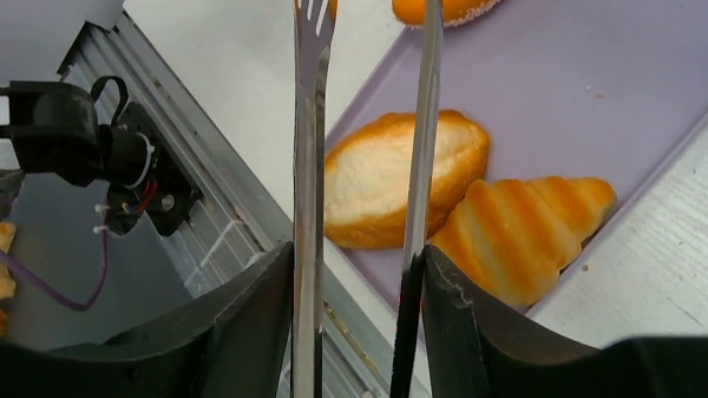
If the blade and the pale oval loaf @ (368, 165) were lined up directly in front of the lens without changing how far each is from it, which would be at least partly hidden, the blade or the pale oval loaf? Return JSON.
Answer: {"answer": "the pale oval loaf"}
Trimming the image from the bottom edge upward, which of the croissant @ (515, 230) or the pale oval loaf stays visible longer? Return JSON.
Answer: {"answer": "the pale oval loaf"}
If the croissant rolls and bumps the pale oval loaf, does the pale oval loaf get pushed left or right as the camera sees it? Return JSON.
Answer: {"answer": "left"}
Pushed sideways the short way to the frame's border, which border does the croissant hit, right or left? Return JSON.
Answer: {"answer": "right"}
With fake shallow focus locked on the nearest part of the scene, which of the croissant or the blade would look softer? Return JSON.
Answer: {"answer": "the croissant"}
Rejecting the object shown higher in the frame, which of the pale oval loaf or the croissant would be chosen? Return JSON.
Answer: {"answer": "the croissant"}
